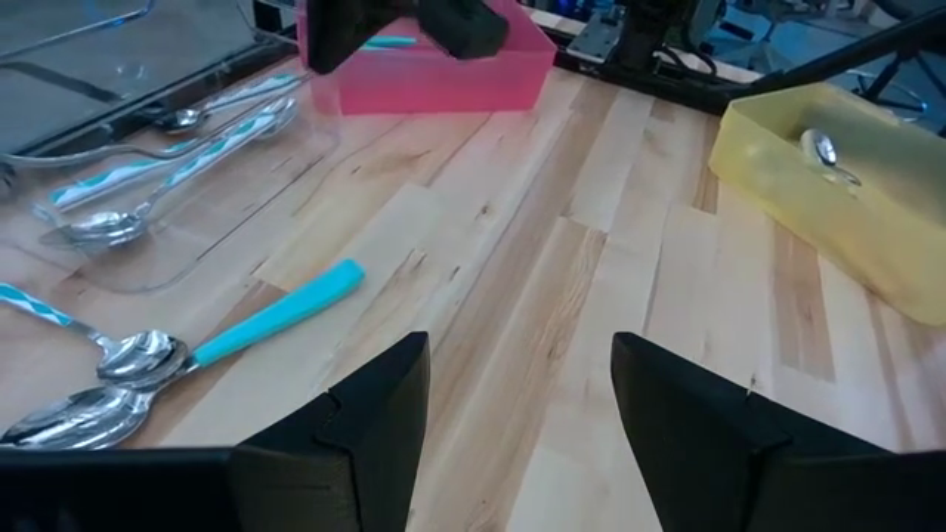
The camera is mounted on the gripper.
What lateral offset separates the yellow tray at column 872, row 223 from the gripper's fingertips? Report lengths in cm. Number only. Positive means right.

30.4

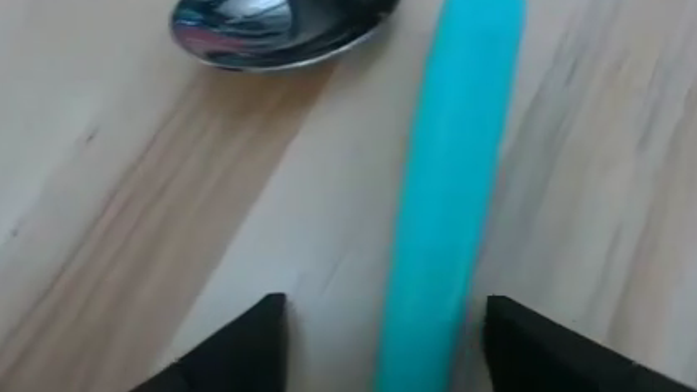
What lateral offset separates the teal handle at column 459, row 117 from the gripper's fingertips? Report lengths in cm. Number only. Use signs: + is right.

1.3

